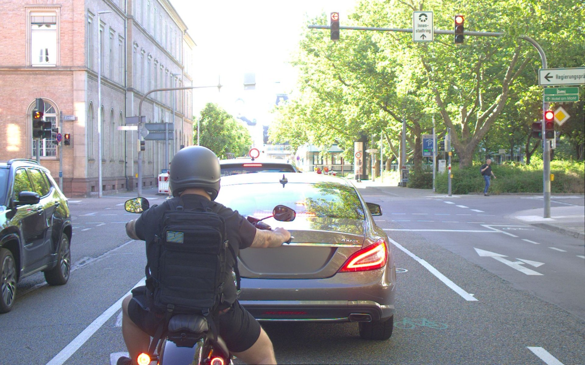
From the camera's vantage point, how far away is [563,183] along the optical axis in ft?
170

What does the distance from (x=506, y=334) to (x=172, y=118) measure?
67.7 metres

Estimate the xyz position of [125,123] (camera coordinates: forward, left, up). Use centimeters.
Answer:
(5732, 903, 300)

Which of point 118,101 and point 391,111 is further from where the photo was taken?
point 391,111

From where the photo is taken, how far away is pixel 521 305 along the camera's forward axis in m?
11.5

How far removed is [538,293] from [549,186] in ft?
132

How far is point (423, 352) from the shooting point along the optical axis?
28.2ft

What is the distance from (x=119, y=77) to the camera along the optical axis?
5514 centimetres

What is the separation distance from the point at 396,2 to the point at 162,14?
64.8ft

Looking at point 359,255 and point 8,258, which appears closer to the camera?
point 359,255

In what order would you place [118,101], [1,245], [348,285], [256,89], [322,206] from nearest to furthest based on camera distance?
[348,285] → [322,206] → [1,245] → [256,89] → [118,101]

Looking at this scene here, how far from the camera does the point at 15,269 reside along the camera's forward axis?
11.1 meters

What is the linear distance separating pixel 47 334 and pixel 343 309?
3.19 metres

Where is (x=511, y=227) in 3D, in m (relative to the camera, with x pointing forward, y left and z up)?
(26.32, -5.58, -1.23)

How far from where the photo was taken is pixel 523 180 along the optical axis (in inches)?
2096

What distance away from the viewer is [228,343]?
506cm

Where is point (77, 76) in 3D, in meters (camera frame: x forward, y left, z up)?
(48.31, 9.88, 4.73)

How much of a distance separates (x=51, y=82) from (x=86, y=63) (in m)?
1.85

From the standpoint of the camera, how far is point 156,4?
67855 mm

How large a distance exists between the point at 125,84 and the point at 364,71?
66.2 feet

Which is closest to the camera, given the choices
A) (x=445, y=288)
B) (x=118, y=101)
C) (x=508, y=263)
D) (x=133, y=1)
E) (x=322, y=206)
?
(x=322, y=206)

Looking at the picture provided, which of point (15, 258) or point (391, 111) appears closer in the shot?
point (15, 258)

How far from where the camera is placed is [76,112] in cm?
4831
